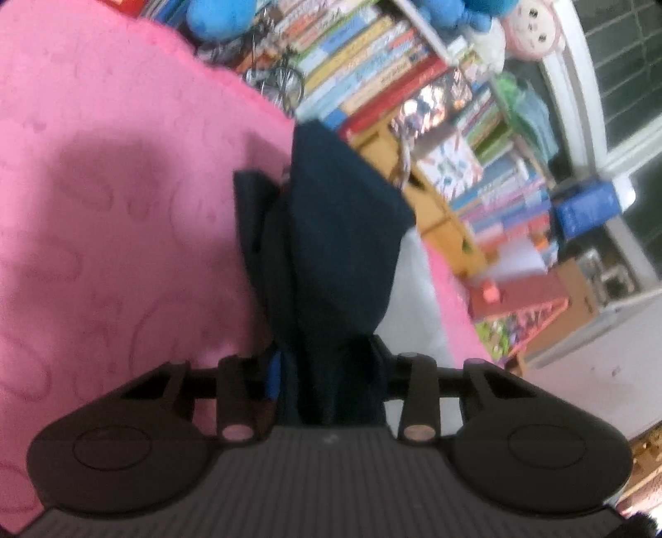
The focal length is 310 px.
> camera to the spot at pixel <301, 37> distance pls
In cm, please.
32.5 centimeters
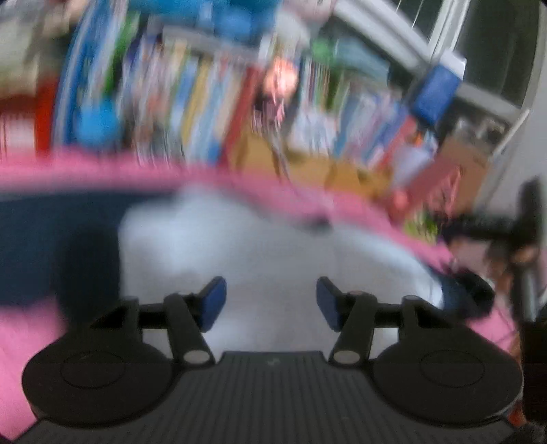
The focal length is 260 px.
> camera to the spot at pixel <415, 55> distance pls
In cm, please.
66.9 centimeters
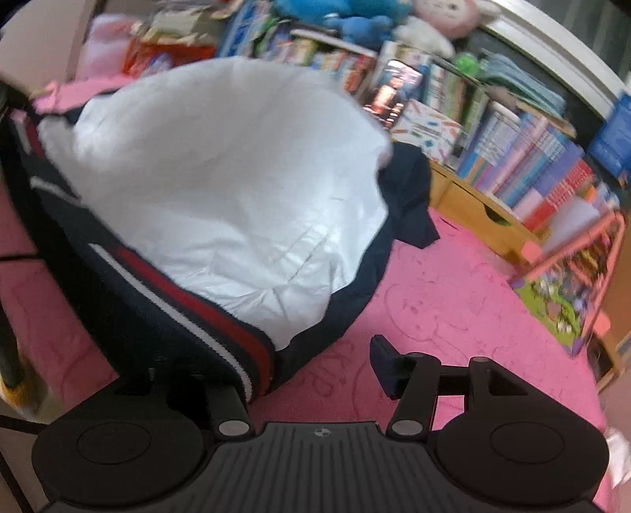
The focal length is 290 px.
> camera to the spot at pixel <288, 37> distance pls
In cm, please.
50.6 centimeters
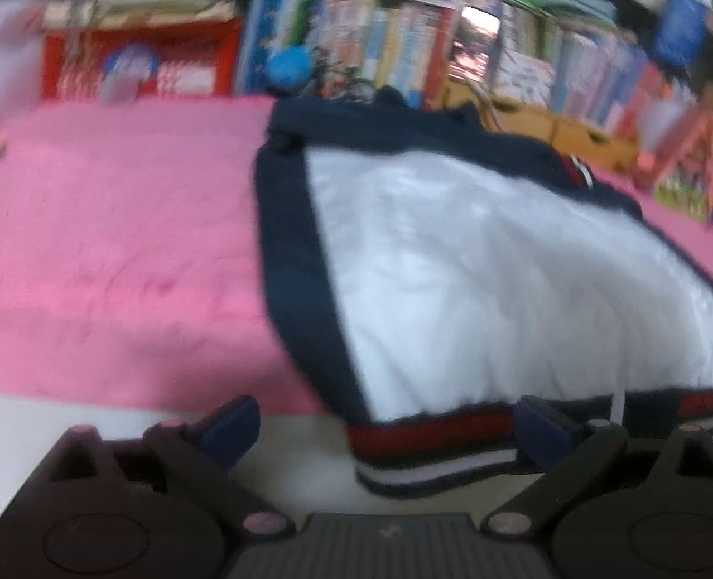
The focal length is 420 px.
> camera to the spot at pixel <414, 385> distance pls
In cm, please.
17.7 centimeters
